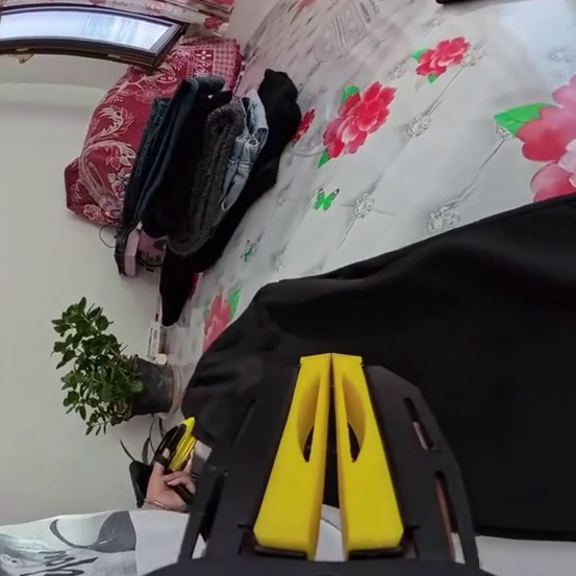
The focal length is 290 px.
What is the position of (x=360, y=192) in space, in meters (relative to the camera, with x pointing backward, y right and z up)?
(-0.465, 0.114, 0.159)

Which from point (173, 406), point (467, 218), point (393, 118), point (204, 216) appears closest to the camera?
point (467, 218)

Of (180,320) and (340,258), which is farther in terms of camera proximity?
(180,320)

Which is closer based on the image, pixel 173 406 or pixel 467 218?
pixel 467 218

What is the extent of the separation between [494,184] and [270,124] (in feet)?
2.08

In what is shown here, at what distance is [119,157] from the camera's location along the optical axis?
1.30 metres

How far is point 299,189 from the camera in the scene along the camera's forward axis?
2.129 ft

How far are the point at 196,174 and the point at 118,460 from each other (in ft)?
5.34

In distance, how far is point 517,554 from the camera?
13.0 centimetres

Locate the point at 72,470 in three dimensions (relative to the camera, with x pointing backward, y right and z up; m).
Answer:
(-1.241, -1.335, -0.970)

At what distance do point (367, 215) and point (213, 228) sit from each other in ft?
1.96

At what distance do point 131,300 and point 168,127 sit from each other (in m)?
1.33

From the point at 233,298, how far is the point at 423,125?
628 millimetres

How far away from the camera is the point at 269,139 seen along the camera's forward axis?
29.70 inches

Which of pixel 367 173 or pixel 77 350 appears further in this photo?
pixel 77 350

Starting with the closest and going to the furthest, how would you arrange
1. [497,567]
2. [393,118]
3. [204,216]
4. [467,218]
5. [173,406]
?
[497,567] < [467,218] < [393,118] < [204,216] < [173,406]

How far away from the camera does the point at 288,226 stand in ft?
2.12

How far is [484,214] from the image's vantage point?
27.5 cm

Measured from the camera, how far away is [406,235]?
0.36 m

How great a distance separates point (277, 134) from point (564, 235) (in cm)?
71.4

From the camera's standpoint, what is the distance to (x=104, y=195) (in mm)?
1464

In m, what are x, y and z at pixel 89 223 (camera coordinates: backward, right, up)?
(-1.694, -1.286, 0.486)

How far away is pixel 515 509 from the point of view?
5.85 inches
